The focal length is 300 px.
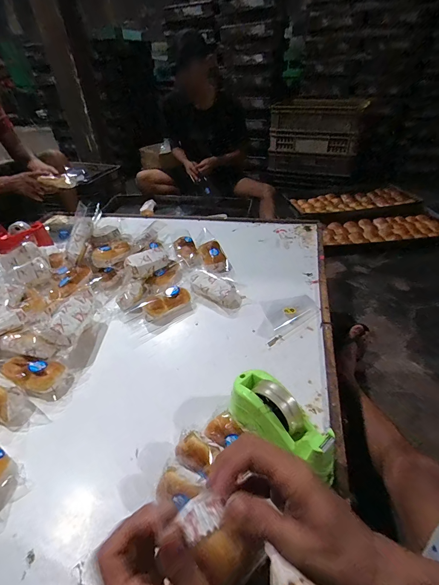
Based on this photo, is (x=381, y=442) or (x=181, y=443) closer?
(x=181, y=443)

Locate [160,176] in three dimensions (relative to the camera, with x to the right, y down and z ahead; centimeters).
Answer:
(-33.8, -66.8, 173.6)

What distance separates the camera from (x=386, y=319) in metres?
1.16

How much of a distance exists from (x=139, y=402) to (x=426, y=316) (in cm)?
111.2

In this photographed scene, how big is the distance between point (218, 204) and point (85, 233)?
96.5 cm

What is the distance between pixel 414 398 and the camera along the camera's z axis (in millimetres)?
936

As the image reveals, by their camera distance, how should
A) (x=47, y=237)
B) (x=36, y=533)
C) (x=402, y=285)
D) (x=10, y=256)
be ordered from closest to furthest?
(x=36, y=533) < (x=10, y=256) < (x=47, y=237) < (x=402, y=285)

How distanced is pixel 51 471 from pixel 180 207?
1491 mm

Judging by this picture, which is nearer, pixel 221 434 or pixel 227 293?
pixel 221 434

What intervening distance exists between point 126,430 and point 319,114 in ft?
6.71

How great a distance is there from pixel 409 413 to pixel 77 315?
99.2 cm

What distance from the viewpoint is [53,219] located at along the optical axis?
136.0cm

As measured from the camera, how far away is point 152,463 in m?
0.52

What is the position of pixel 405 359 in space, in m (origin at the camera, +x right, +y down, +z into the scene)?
(0.633, 0.229, 1.027)

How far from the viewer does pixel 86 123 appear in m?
2.21

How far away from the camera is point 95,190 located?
81.27 inches

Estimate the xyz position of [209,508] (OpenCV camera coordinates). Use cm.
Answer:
(-0.8, 16.9, 23.6)

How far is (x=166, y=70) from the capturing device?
5.451ft

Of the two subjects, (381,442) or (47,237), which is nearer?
(381,442)

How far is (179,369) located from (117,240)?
1.721 feet

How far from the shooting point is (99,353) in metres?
0.71

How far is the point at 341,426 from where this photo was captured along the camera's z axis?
55.5 cm

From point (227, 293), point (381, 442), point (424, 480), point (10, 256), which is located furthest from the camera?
point (10, 256)
